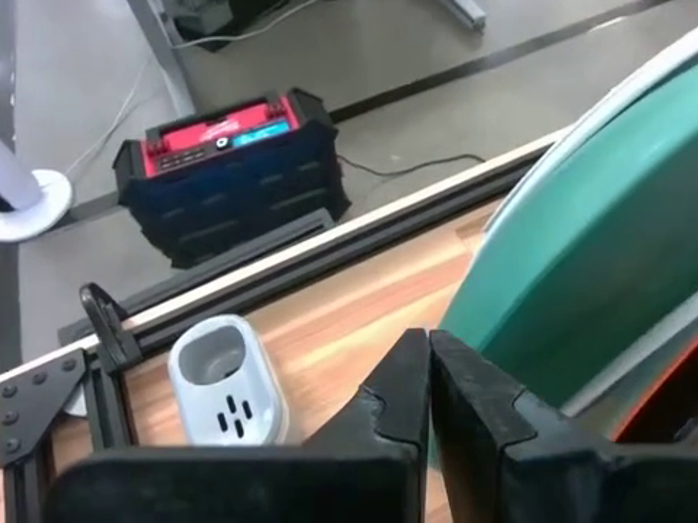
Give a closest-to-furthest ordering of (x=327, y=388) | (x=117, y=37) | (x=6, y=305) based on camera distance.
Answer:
(x=327, y=388)
(x=6, y=305)
(x=117, y=37)

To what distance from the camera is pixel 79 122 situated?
1.82 metres

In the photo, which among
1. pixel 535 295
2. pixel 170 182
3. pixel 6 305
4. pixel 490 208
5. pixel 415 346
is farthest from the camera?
pixel 6 305

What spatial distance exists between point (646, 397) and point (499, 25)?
206.5 centimetres

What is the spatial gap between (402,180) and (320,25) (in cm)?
93.2

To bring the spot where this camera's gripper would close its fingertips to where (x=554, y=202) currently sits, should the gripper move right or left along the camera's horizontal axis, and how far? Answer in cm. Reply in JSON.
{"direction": "right", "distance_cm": 4.2}

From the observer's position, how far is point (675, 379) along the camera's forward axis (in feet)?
0.47

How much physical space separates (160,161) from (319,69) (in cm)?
94.9

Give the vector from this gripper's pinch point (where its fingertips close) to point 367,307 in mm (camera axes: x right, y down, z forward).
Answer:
(-4, 15, 255)

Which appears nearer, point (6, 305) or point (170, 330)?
point (170, 330)

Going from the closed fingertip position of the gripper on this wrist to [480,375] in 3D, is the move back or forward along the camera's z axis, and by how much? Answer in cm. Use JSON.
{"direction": "back", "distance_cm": 3.0}

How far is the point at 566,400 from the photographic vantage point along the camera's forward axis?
0.15 m

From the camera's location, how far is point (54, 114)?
6.119 feet

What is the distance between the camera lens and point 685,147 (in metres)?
0.12

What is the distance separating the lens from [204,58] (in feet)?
6.41

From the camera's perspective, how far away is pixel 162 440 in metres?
0.33

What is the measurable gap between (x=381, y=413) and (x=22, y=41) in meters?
2.71

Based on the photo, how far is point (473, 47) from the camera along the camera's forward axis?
1.82 m

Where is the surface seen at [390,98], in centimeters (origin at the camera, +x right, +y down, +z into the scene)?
(15.3, -59.5, 171.0)

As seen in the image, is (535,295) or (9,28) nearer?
(535,295)

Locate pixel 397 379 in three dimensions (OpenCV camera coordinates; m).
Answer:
(0.008, 0.019, 0.076)

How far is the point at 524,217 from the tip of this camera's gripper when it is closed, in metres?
0.06

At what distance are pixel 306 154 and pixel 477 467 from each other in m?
1.17

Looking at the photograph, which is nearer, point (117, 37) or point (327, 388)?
point (327, 388)

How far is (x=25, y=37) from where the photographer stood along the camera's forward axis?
7.138 feet

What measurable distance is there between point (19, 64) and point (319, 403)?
2385mm

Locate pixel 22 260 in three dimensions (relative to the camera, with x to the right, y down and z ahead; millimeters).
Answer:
(-997, -2, 1510)
